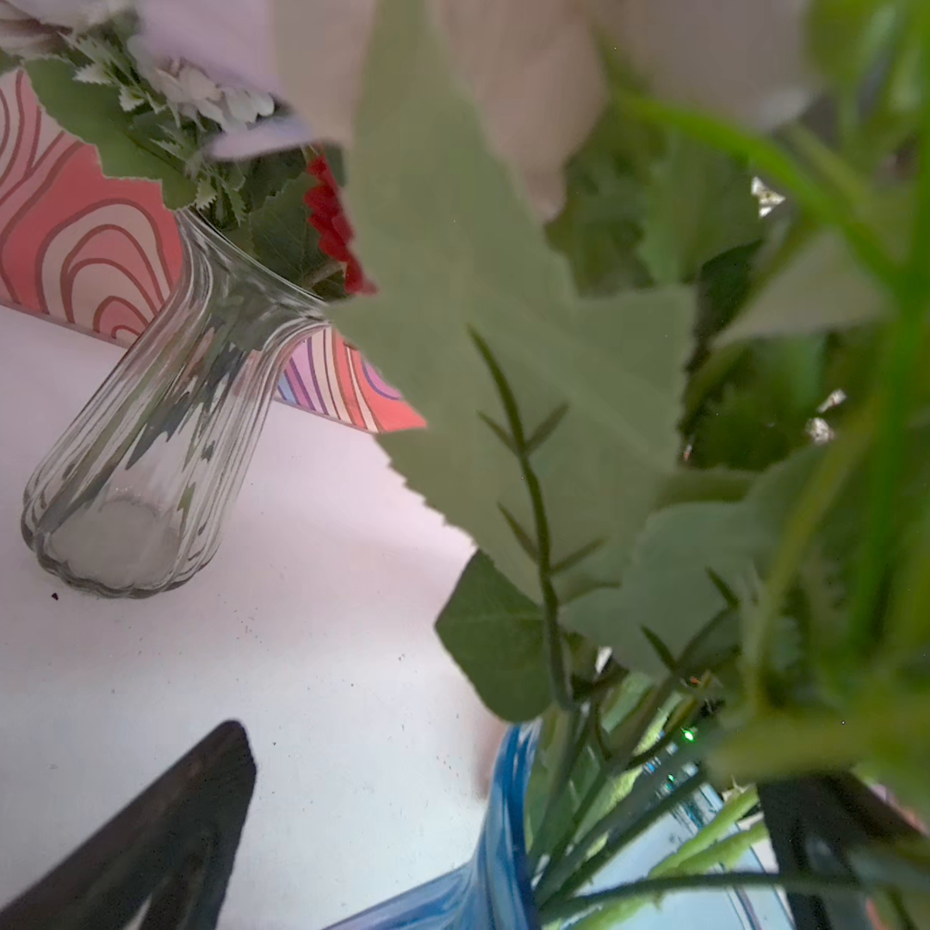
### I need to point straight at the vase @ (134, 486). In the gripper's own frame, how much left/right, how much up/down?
left 19.8 cm and down 5.2 cm

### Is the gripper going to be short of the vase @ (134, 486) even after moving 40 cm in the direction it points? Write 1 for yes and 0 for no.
0

